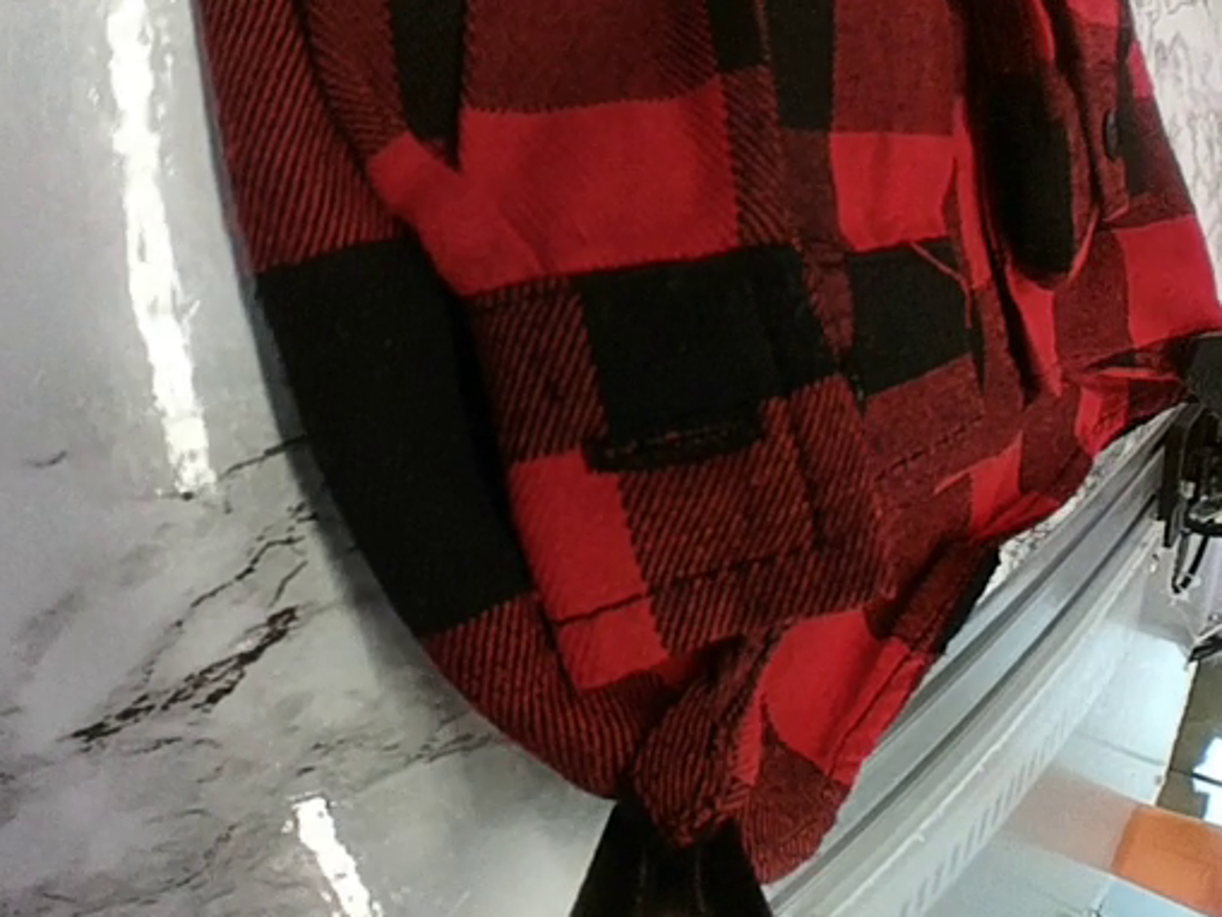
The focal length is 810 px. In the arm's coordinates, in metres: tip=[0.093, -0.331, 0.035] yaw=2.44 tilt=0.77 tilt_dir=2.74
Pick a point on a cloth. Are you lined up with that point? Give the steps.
Cloth: pixel (723, 234)
Where the gripper would land if it went straight down: (547, 743)
Gap right in the picture: about 0.017 m
Gap up in the picture: about 0.072 m
Picture right, in the arm's axes = (cos(yaw), sin(yaw)) = (cos(2.44), sin(2.44)) = (-0.764, 0.645)
Picture up, in the arm's axes = (-sin(yaw), cos(yaw)) = (-0.645, -0.764)
Move = gap right * picture right + gap up * picture up = 0.017 * (-0.764, 0.645) + 0.072 * (-0.645, -0.764) = (-0.059, -0.044) m
Target = tip + move = (0.093, -0.331) + (-0.059, -0.044) = (0.034, -0.375) m
Length of the move = sqrt((-0.059)^2 + (-0.044)^2) = 0.074 m
Lined up (within 0.02 m)? 0.074 >= 0.02, so no
